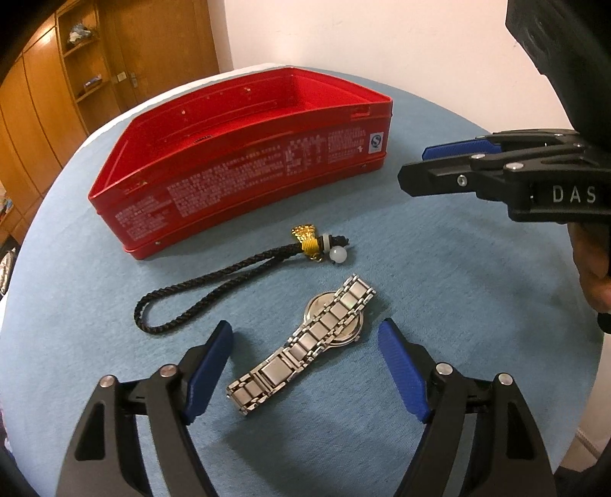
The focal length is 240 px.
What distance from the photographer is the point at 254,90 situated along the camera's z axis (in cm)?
27.0

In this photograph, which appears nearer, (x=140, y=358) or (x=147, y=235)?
(x=140, y=358)

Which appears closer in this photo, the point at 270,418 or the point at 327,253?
the point at 270,418

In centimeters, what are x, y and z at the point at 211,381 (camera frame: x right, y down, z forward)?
(-3.6, 4.8, 7.8)

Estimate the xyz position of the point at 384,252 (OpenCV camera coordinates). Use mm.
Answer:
(49, -4, 138)

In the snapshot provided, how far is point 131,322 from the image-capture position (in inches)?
4.62

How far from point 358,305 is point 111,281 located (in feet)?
0.590

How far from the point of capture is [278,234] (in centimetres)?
15.2

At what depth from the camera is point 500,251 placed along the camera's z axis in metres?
0.132

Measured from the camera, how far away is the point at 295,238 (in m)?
0.148

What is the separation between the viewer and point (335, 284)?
0.127 meters

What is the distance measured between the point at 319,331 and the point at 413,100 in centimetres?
48.1

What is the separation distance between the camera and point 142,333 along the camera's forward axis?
11.3cm

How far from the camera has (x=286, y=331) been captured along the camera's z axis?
0.113 meters

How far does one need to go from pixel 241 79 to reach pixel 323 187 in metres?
0.236

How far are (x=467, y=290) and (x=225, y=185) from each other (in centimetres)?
16.6

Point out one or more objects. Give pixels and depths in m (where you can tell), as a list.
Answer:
- red tin (244,180): 0.142 m
- silver watch (306,348): 0.101 m
- black braided cord (199,283)
- blue cloth (458,268): 0.128 m
